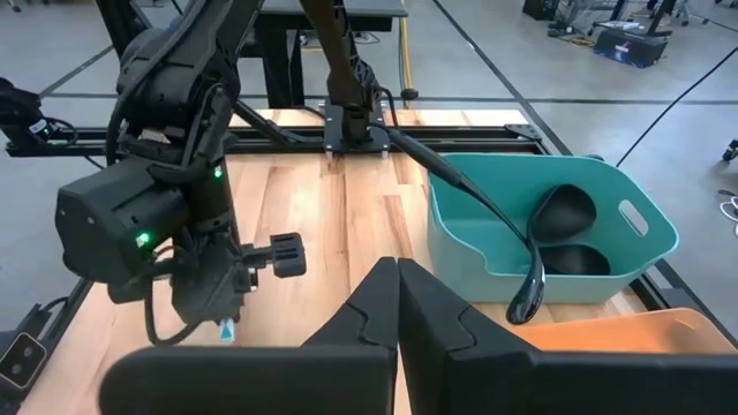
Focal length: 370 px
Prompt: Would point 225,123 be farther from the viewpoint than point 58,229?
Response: Yes

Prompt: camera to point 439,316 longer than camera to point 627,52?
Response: No

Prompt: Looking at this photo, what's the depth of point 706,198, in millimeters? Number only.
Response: 2088

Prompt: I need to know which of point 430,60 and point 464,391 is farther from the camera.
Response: point 430,60

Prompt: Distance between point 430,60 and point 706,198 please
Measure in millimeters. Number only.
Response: 2441

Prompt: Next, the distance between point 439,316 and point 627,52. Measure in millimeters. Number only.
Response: 4730

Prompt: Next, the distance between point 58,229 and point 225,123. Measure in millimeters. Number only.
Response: 137

